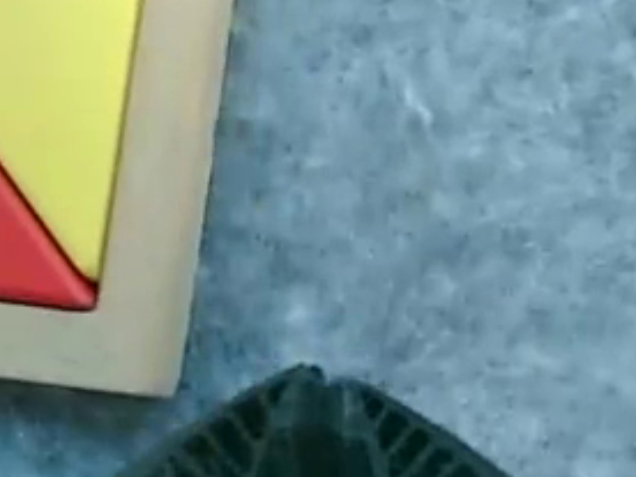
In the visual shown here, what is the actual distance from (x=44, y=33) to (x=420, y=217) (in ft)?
0.181

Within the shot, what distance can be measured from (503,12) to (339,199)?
0.034m

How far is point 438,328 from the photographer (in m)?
0.136

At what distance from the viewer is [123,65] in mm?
137

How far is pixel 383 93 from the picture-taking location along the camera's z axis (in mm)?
140

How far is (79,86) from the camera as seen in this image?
13.7cm

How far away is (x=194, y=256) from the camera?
139 millimetres

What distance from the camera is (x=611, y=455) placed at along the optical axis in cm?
13.1

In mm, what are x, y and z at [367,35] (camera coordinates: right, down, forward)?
(7, -28, 142)

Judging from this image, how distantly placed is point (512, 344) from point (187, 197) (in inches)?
1.83

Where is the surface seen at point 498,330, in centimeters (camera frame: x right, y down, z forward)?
(2.4, 1.2, 13.5)

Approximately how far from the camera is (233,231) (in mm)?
142

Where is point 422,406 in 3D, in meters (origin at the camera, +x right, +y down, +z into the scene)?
(0.014, 0.022, 0.135)

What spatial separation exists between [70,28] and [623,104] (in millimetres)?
74

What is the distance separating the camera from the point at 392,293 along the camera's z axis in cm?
13.8

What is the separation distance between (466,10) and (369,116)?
0.020 m

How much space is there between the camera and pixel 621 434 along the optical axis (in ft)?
0.430

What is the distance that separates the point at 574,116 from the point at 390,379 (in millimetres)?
43
